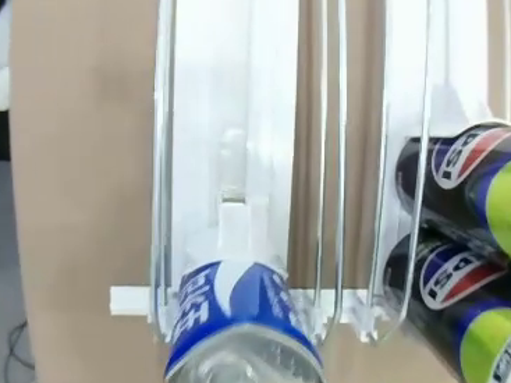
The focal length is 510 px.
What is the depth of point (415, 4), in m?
0.250
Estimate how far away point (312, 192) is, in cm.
28.0
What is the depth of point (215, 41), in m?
0.255
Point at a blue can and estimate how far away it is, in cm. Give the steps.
Pixel: (245, 373)
Edges: (166, 377), (313, 348)
Apparent span = sqrt((313 - 166)^2 + (377 - 348)^2) = 150 px
Real span: about 4.6 cm
Distance from the camera = focal length * real span / apparent span = 510 * 4.6 / 150 = 15.6 cm
